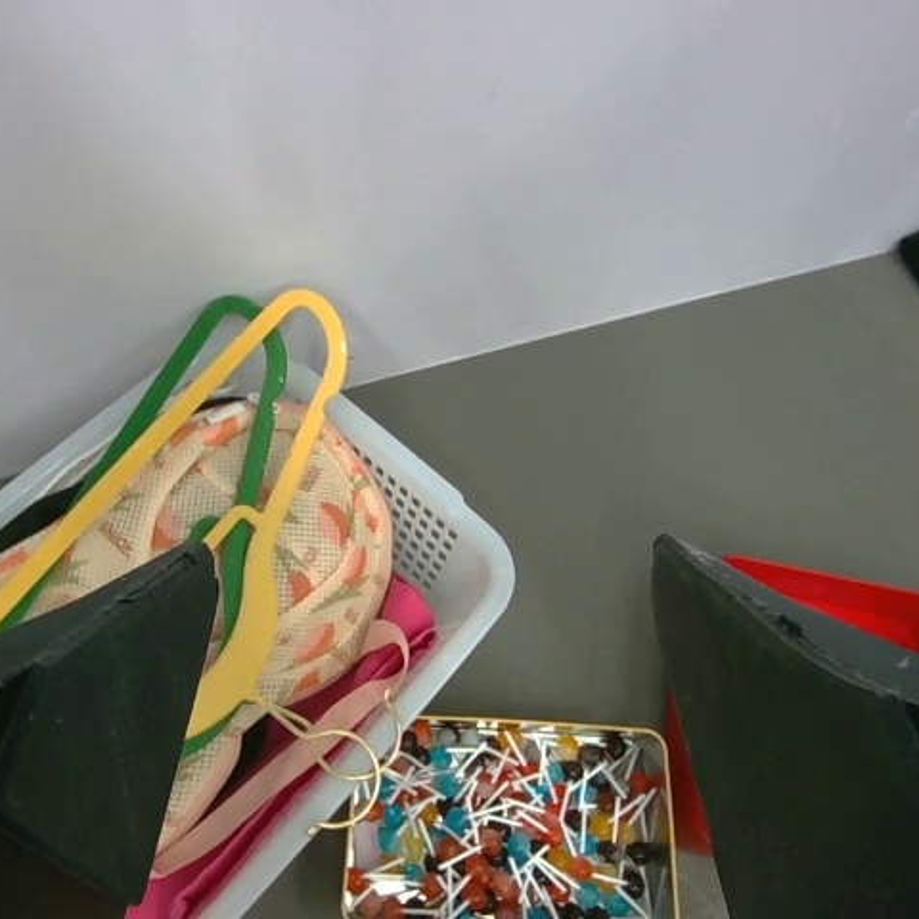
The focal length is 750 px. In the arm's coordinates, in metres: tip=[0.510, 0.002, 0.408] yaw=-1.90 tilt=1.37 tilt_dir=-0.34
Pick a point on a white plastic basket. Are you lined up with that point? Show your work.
White plastic basket: at (447, 550)
Spot straight below the gripper: (407, 770)
Gap right in the image ≈ 0.022 m
Gap up in the image ≈ 0.124 m
Image right, in the arm's axes = (cos(yaw), sin(yaw)) = (cos(-1.90), sin(-1.90)) = (-0.323, -0.946)
Image up, in the arm's axes = (-sin(yaw), cos(yaw)) = (0.946, -0.323)
Move = gap right × image right + gap up × image up = 0.022 × (-0.323, -0.946) + 0.124 × (0.946, -0.323) = (0.110, -0.061) m
New position = tip + move = (0.510, 0.002) + (0.110, -0.061) = (0.620, -0.059) m
Length of the move = √(0.110² + (-0.061)²) = 0.126 m
Lined up (within 0.02 m)? 0.126 ≥ 0.02, so no
